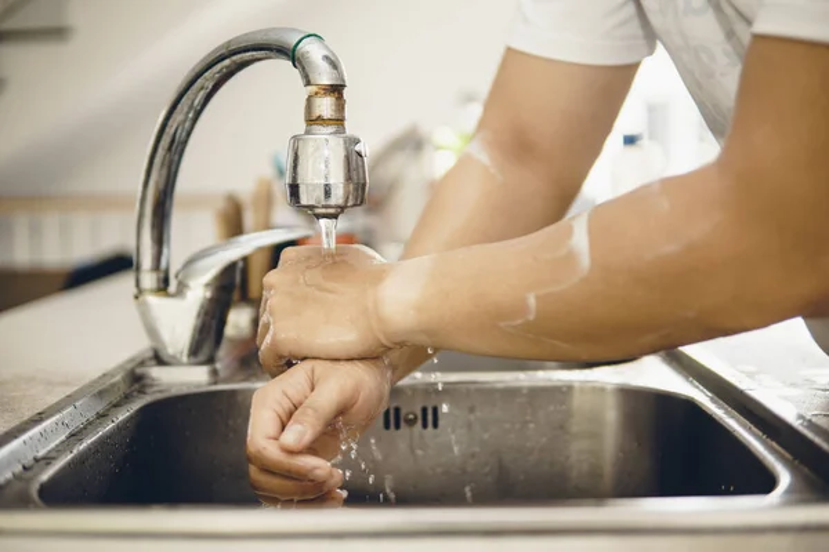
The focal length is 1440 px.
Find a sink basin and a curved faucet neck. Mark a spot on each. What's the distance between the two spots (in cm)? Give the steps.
Sink basin: pixel (431, 450), depth ≈ 106.7 cm
Curved faucet neck: pixel (188, 115), depth ≈ 105.2 cm
Gap in the image plane ≈ 30.5 cm
Depth gap = 106.7 − 105.2 = 1.5 cm
Straight-line distance = √(gap in the image plane² + depth gap²) = √(30.5² + 1.5²) = 30.5 cm
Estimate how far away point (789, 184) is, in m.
0.734
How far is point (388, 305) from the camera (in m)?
0.821
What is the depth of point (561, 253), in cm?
77.7
